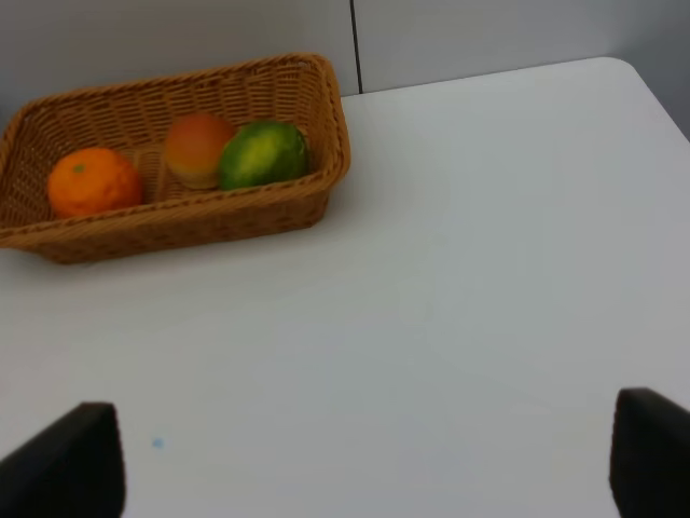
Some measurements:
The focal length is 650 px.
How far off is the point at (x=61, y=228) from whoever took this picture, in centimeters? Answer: 47.4cm.
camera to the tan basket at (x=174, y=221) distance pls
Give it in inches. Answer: 18.9in.
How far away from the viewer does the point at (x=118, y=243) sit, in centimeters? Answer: 51.4cm.
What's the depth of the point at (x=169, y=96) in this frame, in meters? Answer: 0.604m.
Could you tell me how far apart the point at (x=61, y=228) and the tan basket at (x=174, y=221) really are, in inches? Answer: 3.1in.
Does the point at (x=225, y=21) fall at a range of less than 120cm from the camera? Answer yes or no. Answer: Yes.
